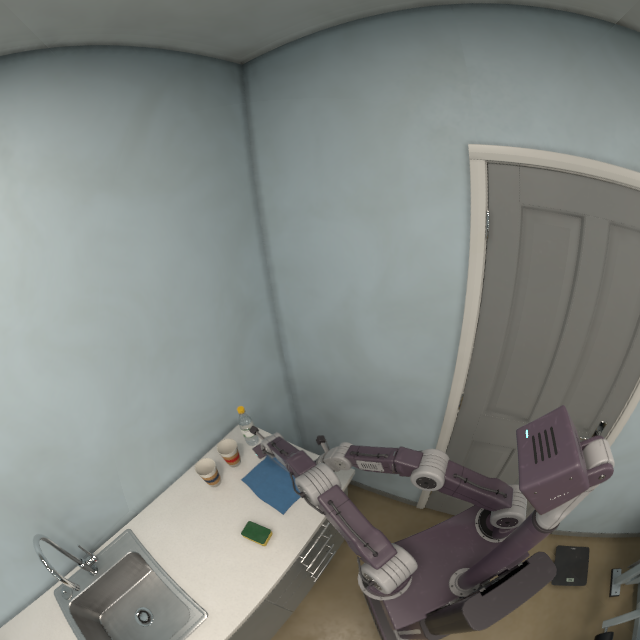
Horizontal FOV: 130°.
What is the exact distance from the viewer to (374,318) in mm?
1149

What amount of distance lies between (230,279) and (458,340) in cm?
95.7

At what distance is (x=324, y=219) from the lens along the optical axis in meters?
1.070

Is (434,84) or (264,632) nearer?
(434,84)

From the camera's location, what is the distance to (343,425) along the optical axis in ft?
5.133

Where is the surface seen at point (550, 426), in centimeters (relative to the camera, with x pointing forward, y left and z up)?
(22.2, -25.3, -11.7)

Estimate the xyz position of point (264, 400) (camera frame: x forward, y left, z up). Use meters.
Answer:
(1.471, 0.301, -0.437)

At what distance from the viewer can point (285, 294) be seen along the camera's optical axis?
4.443 feet

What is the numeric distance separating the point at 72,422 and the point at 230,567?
70.2 cm

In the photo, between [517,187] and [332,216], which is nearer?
[517,187]

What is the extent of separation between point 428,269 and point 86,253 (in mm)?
1123

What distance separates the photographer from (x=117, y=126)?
57.9 centimetres

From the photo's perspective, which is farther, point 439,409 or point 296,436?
point 296,436

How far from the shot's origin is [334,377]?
1.425 m

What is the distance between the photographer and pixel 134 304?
795mm

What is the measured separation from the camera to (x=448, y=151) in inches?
28.37

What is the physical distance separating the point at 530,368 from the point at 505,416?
0.272m

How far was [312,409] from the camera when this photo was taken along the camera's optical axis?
5.411 feet

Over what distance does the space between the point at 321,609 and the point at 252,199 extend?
221.5 cm

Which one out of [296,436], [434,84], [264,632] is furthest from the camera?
[296,436]

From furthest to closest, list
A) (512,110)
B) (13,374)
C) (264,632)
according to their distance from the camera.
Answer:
(264,632)
(512,110)
(13,374)

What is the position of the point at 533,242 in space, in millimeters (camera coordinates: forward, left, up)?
(700, -684, 248)

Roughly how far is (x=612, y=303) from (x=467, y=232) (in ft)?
1.987
